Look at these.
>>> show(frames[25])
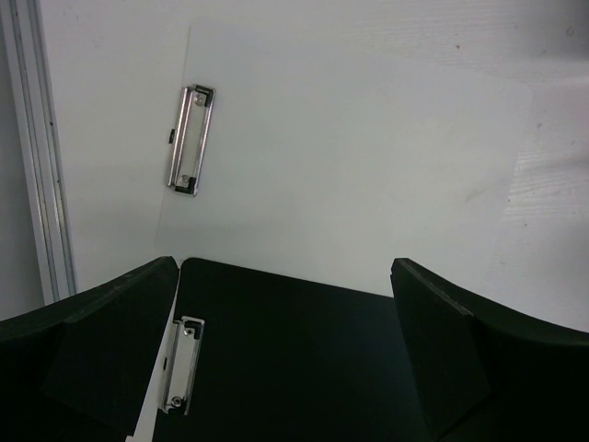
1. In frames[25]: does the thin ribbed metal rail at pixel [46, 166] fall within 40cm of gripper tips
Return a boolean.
true
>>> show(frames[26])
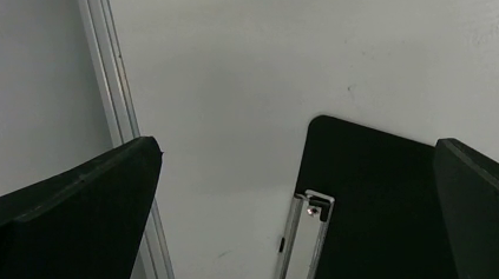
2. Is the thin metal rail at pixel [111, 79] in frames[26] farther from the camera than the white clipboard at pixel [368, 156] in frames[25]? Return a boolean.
true
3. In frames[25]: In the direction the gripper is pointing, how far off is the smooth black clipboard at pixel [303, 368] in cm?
approx. 2.8cm
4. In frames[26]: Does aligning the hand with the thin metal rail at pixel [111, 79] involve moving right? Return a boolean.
false
